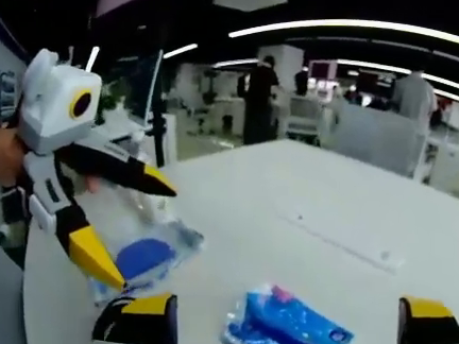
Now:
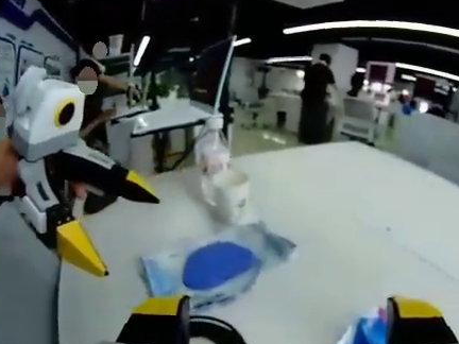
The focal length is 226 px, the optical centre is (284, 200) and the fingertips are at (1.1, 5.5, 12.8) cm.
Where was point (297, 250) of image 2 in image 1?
[205, 241]
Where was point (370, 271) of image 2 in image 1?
[274, 255]
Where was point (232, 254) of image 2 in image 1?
[153, 248]
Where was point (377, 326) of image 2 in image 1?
[271, 302]
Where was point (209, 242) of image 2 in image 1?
[136, 240]
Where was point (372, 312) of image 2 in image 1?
[264, 289]
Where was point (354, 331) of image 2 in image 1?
[244, 306]
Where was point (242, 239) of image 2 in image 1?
[162, 235]
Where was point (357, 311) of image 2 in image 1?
[250, 289]
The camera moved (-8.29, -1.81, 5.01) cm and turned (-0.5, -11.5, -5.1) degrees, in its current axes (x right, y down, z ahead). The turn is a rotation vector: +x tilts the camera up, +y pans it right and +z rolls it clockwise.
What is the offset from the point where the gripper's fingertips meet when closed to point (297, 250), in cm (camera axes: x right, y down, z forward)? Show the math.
In image 1: (205, 241)
Lens distortion: too large to triangulate
Depth by eye ≈ 35.9 cm
Right of the camera ≈ 2.0 cm
Down from the camera ≈ 8.2 cm
Offset = (right, down, depth) - fingertips = (2.0, 8.2, 35.9) - (1.1, 5.5, 12.8) = (0.9, 2.7, 23.1) cm
Between the fingers? no
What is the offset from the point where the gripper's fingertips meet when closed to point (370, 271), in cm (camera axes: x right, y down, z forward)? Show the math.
In image 1: (274, 255)
Lens distortion: too large to triangulate
Depth by eye ≈ 32.5 cm
Right of the camera ≈ 13.5 cm
Down from the camera ≈ 11.2 cm
Offset = (right, down, depth) - fingertips = (13.5, 11.2, 32.5) - (1.1, 5.5, 12.8) = (12.4, 5.7, 19.7) cm
Between the fingers? no
